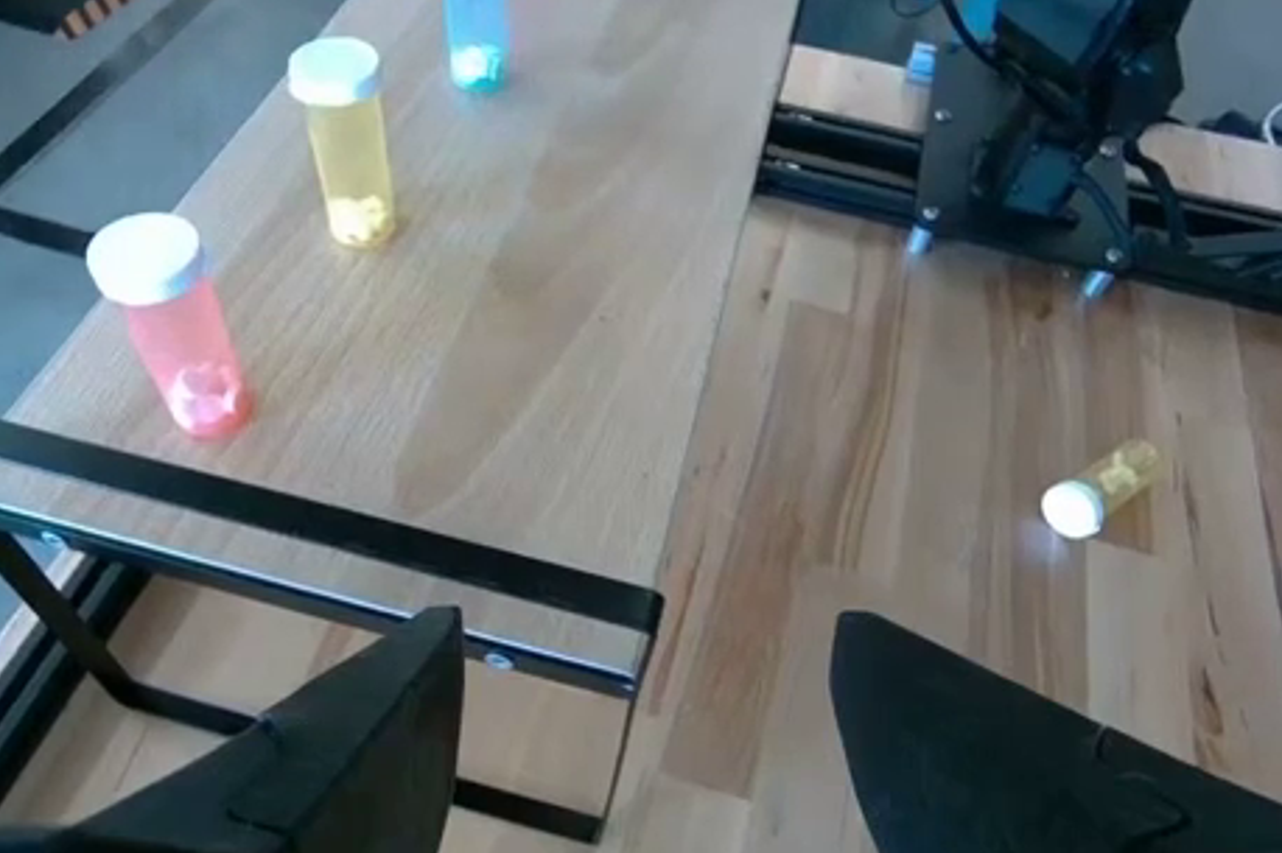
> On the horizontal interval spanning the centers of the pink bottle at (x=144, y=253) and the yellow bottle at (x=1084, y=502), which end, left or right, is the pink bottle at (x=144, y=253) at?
left
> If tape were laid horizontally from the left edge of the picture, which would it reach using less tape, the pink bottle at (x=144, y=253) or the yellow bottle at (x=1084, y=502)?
the pink bottle
